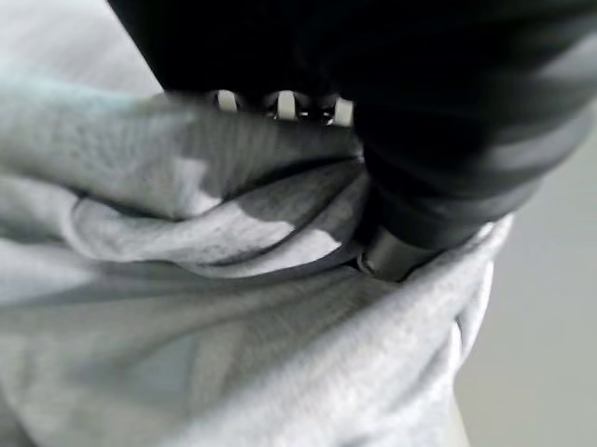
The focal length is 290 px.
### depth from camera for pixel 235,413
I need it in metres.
Relative to the camera, pixel 235,413 sits at a depth of 0.080 metres.

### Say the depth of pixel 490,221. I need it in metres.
The z-distance from the camera to pixel 490,221 is 0.073 metres.

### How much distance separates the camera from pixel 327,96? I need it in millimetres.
The range from the camera to pixel 327,96 is 94 millimetres.

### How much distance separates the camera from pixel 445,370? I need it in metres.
Along the camera's viewing axis, pixel 445,370 is 0.099 metres out.

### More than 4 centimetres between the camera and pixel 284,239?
yes

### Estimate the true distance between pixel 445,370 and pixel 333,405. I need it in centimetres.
Straight-line distance, pixel 445,370 to pixel 333,405: 4.4 centimetres.

